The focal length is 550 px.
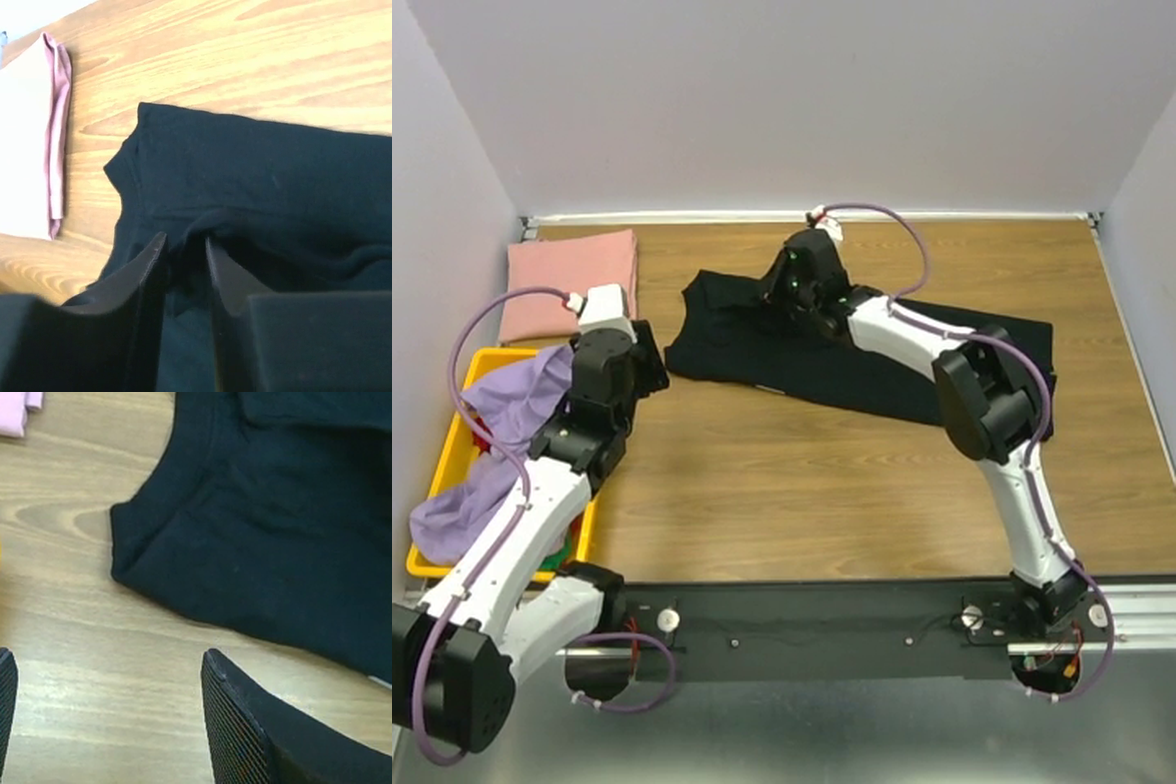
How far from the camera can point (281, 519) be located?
363 millimetres

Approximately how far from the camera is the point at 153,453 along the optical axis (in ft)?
1.199

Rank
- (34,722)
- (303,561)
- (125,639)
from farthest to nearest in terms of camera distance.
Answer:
1. (303,561)
2. (125,639)
3. (34,722)

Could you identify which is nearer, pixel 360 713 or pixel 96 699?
pixel 96 699

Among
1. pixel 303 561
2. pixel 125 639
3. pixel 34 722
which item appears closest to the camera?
pixel 34 722

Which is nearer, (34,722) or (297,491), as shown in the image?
(34,722)

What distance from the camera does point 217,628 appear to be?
0.340m

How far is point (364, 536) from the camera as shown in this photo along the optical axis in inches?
14.70

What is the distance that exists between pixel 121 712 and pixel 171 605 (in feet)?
0.225

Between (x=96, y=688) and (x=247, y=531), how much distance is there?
0.443 feet

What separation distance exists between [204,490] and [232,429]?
0.052 m

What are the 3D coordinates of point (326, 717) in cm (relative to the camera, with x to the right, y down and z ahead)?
(7.7, 7.7, 34.0)

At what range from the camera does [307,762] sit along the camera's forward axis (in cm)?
7.7

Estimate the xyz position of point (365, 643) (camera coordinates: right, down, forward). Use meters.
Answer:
(0.100, 0.033, 0.342)

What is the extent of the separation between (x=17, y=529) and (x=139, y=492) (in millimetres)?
80

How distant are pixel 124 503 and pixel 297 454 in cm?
12.3

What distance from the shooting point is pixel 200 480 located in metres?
0.362

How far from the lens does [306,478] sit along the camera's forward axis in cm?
37.7

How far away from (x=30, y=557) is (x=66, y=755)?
0.386 ft

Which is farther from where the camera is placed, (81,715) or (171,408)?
(171,408)

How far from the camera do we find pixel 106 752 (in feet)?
0.995

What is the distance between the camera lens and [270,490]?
0.369 meters

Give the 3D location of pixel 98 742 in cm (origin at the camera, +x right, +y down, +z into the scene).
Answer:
(-5.5, 8.6, 30.4)
